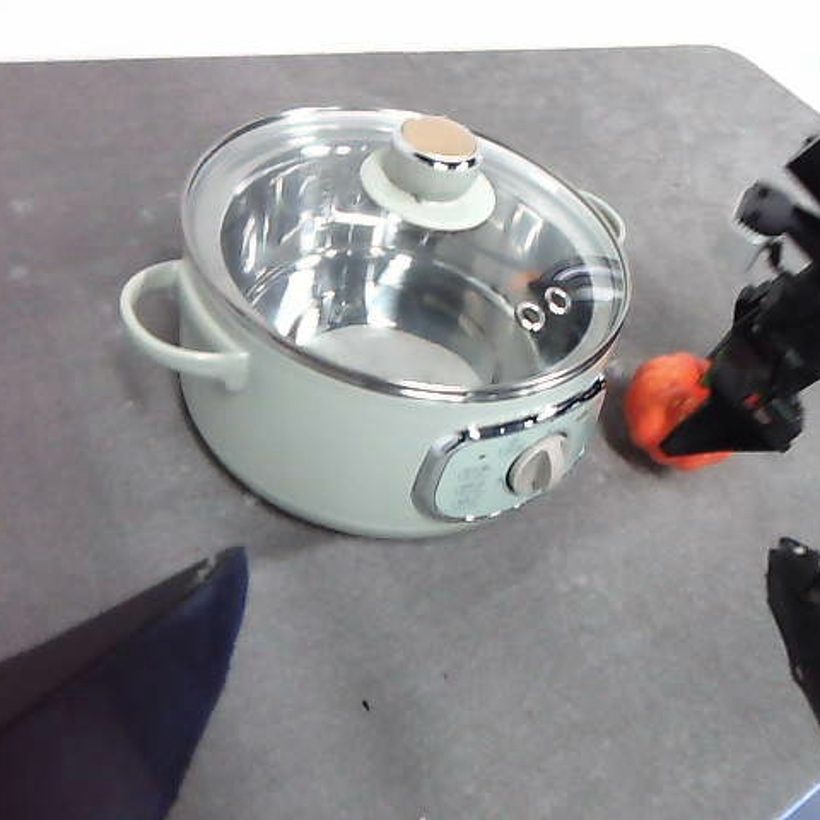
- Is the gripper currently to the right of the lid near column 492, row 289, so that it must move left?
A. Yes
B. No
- A
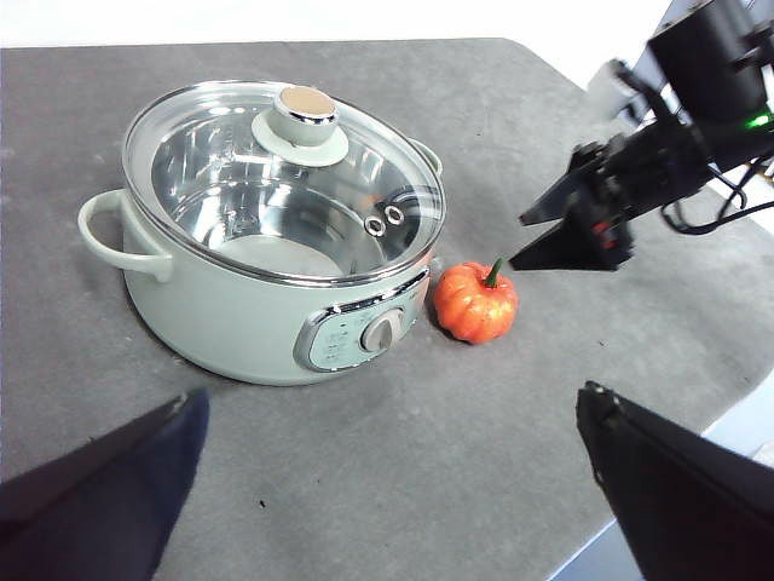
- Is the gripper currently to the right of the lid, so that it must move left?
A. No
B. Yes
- B
